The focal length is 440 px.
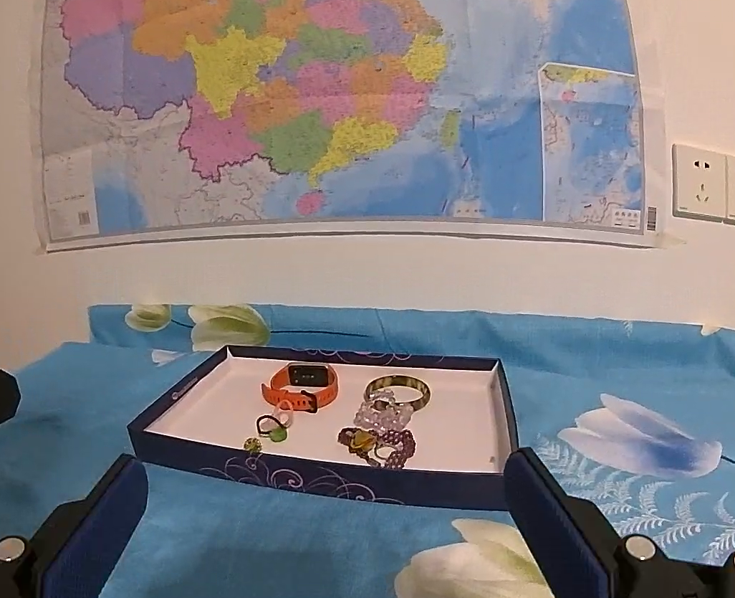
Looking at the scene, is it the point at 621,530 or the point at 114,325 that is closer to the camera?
the point at 621,530

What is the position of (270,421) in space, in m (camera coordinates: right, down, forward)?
(-0.085, 0.107, 0.370)

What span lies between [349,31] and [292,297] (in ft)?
1.13

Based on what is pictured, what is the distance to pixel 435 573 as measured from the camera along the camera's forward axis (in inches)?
8.31

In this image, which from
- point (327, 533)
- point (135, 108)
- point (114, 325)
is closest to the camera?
point (327, 533)

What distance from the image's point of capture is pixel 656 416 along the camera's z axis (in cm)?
34.4

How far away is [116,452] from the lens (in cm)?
31.2

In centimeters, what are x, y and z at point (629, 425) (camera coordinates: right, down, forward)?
(24.2, 10.8, 33.7)

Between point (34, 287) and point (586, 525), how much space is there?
890mm

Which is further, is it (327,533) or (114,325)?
(114,325)

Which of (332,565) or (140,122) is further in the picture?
(140,122)

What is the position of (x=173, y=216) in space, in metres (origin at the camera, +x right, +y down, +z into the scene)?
(-0.266, -0.119, 0.563)

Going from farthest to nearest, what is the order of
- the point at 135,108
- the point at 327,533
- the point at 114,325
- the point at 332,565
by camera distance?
the point at 114,325 → the point at 135,108 → the point at 327,533 → the point at 332,565

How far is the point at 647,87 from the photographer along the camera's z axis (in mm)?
406

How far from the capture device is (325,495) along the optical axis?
0.28 meters

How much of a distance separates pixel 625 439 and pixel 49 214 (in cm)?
86.5

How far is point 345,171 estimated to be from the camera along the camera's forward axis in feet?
1.66

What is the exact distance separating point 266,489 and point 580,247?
1.397ft

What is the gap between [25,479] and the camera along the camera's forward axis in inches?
10.09

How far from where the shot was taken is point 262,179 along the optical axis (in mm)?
526

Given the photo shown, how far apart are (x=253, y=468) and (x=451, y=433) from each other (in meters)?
0.17

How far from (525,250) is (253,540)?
1.363 ft

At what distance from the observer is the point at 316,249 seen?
53.8 cm
